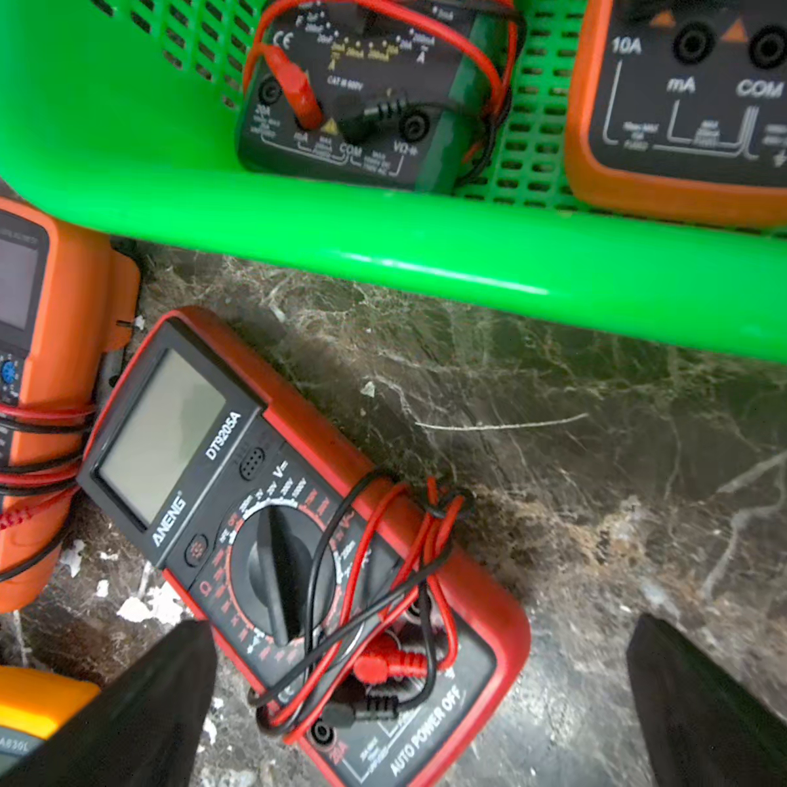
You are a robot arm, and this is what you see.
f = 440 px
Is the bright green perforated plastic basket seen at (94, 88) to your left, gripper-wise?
Yes.
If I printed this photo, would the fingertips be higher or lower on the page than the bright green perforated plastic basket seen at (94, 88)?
Lower.
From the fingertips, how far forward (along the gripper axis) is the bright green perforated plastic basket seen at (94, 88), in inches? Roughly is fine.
3 inches.
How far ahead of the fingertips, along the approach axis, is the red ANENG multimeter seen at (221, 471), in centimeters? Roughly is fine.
8 centimeters.
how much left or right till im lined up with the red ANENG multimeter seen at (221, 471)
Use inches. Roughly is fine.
Left 3 inches.
